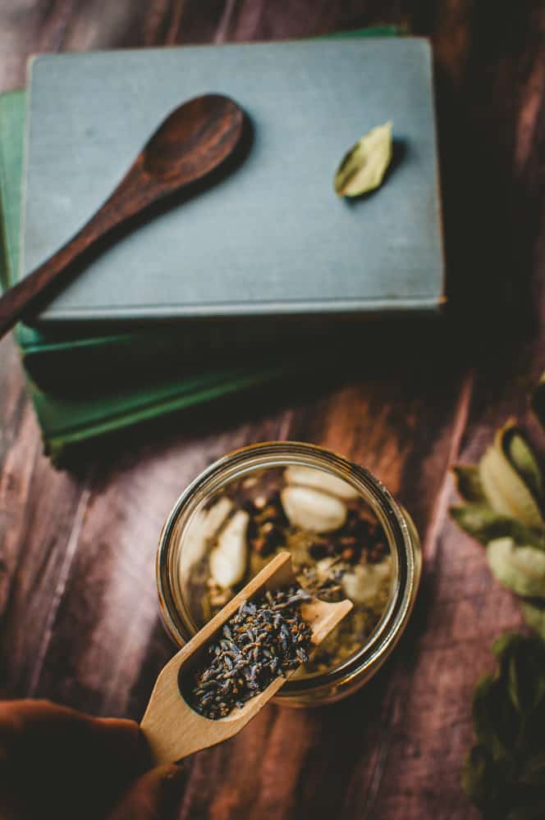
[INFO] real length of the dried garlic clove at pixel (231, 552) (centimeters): 3.2
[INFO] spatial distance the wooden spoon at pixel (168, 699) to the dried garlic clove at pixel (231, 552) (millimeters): 93
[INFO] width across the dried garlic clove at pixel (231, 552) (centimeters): 1.4
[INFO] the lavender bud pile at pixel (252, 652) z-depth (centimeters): 34.4
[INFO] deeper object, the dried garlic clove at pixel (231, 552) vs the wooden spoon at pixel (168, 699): dried garlic clove
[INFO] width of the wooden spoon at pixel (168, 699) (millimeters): 32
